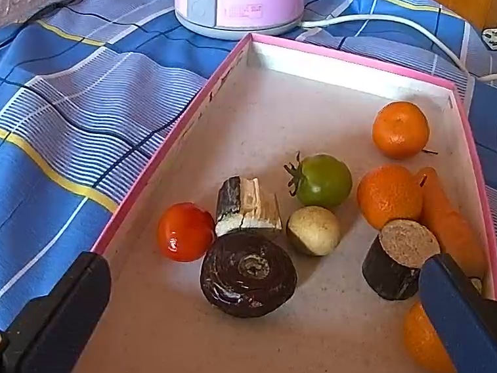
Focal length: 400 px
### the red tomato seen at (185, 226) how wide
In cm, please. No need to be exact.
approx. 3cm

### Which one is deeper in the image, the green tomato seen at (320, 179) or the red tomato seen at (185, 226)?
the green tomato

